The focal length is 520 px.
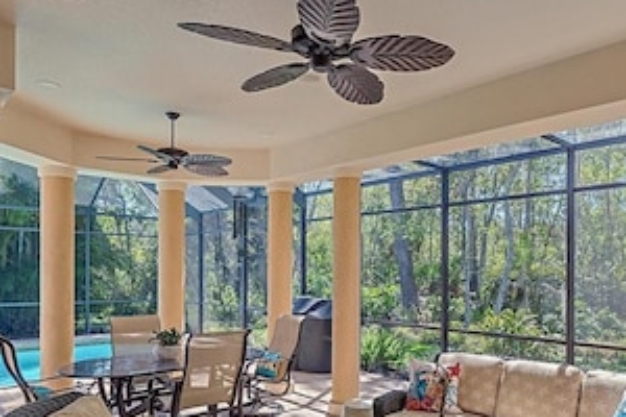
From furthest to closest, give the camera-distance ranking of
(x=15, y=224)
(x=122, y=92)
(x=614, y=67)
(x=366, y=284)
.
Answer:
1. (x=15, y=224)
2. (x=366, y=284)
3. (x=122, y=92)
4. (x=614, y=67)

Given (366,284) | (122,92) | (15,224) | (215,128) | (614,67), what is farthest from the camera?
(15,224)

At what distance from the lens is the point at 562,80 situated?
11.6ft

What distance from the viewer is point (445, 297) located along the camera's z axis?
22.3ft

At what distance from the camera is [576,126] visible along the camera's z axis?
377cm

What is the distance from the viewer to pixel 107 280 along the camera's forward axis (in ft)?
41.6

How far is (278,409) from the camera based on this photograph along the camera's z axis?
5.78 m

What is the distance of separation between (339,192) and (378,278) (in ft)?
8.33

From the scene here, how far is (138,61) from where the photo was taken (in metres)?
4.24

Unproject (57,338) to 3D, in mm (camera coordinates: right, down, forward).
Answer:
(-2890, 1577, 6483)

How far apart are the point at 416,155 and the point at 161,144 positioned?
357 cm

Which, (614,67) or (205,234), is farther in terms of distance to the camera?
(205,234)

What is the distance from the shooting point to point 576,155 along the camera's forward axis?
17.5 feet

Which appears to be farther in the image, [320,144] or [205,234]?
[205,234]

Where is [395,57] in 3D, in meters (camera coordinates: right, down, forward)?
(0.42, -0.71, 2.56)

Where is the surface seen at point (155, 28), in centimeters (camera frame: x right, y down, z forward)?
(-93, -110, 362)

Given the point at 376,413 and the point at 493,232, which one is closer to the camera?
the point at 376,413

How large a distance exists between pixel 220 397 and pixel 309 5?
3572mm

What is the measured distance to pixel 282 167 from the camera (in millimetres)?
6834

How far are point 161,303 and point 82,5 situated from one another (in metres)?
4.94

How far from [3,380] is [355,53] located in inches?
337

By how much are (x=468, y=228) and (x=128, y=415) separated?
4468 mm

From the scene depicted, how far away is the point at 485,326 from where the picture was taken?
624 centimetres
